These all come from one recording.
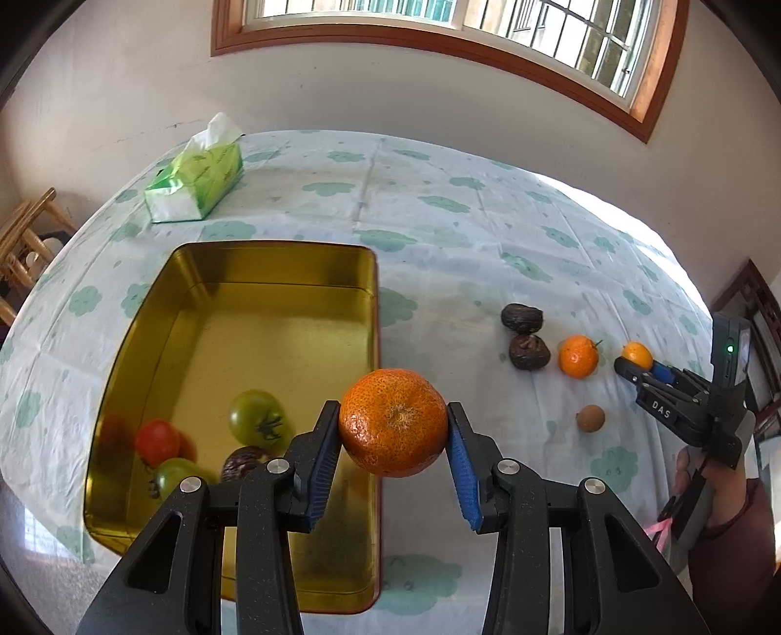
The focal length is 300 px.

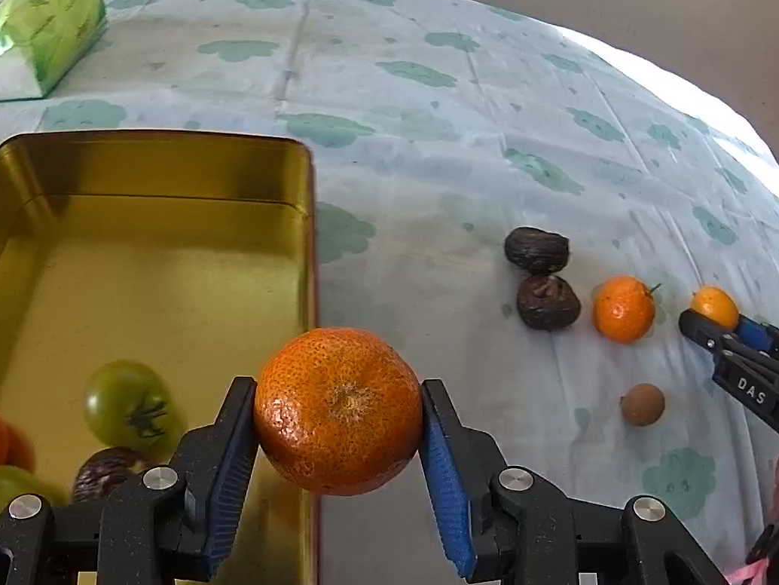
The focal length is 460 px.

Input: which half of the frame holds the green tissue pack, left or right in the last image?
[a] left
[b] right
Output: [a] left
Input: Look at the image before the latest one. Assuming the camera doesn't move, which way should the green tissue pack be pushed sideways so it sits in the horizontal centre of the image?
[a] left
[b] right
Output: [b] right
